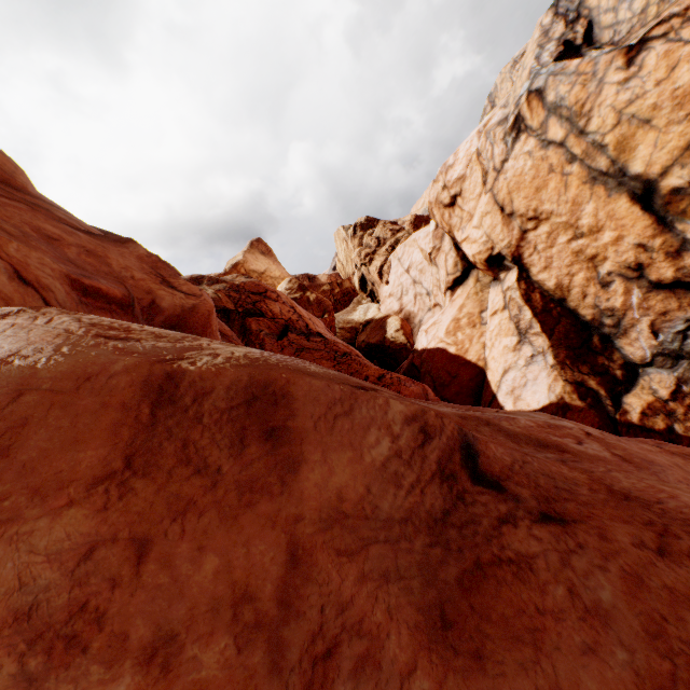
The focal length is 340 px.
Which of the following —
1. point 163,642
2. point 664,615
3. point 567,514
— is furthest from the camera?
point 567,514

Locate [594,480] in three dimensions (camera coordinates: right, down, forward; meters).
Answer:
(2.56, 1.39, 3.54)

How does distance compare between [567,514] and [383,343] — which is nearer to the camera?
[567,514]

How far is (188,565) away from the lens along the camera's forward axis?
1.60m

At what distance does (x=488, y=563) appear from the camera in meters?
2.28

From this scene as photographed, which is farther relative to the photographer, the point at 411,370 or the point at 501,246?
the point at 411,370

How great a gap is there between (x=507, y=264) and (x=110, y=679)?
20.6 metres

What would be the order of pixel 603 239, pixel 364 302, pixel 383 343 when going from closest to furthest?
1. pixel 603 239
2. pixel 383 343
3. pixel 364 302

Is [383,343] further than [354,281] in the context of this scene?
No

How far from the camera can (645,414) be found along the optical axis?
1423cm

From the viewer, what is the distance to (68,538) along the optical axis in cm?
143

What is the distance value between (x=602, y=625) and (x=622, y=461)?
3.50 metres

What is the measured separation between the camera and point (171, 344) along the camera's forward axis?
7.94 ft

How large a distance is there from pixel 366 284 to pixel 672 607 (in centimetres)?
5076

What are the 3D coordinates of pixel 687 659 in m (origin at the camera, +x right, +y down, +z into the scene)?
(2.00, 1.84, 2.02)

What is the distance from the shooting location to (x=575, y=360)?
16.0 meters

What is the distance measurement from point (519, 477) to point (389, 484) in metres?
1.56

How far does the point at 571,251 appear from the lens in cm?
1612

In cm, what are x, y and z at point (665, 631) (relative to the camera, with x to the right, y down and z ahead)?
(199, 178, 214)

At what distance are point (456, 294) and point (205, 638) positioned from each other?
25315 millimetres

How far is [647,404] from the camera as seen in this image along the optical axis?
14453mm

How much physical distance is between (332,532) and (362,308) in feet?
160

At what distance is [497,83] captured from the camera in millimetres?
57156
